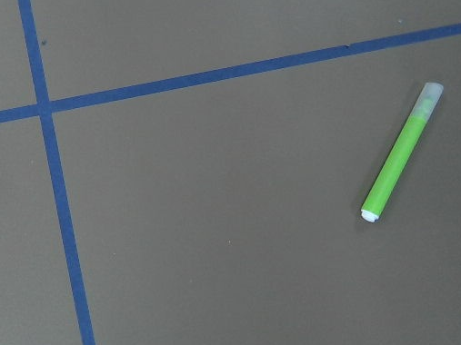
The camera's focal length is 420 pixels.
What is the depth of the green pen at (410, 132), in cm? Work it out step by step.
True size ≈ 13.7 cm
Edge pixels: (366, 220), (436, 82)
Apparent size = √((436 − 366)² + (220 − 82)²) = 155 px
Distance from the camera = focal length × true size ÷ apparent size = 420 × 13.7 ÷ 155 = 37.1 cm
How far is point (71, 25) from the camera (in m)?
0.36
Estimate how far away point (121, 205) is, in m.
0.36
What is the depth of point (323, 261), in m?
0.37
